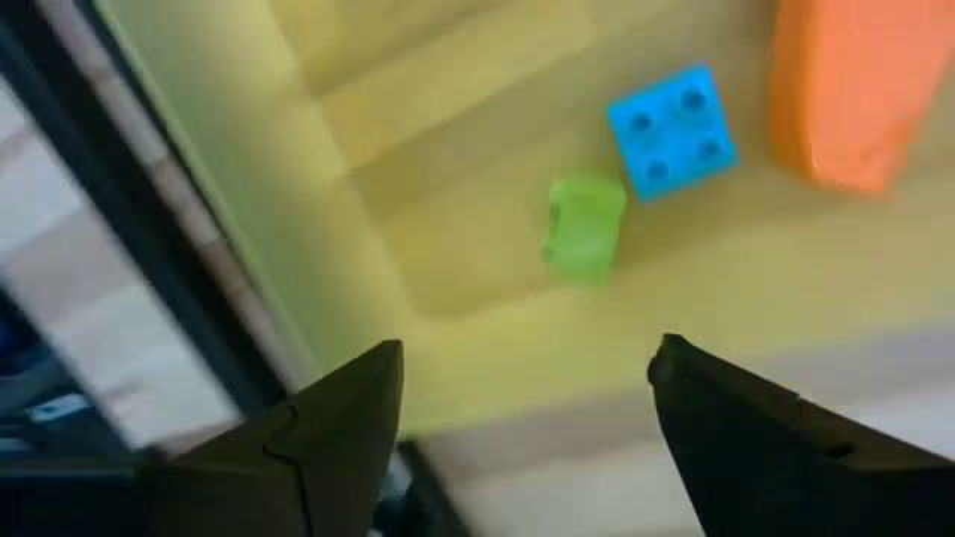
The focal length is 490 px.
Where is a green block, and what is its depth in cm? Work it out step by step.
Location: (585, 227)
Opposite edges: (577, 280), (591, 175)
Span in pixels = √((591 - 577)² + (280 - 175)²) = 106 px
True span ≈ 3.6 cm
Depth = focal length · true span / span in pixels = 490 · 3.6 / 106 = 16.6 cm
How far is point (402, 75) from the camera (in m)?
0.184
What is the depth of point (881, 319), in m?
0.180
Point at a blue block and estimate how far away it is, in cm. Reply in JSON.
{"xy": [673, 130], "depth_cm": 14.7}
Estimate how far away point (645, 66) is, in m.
0.165
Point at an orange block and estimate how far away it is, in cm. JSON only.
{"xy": [843, 90], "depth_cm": 12.8}
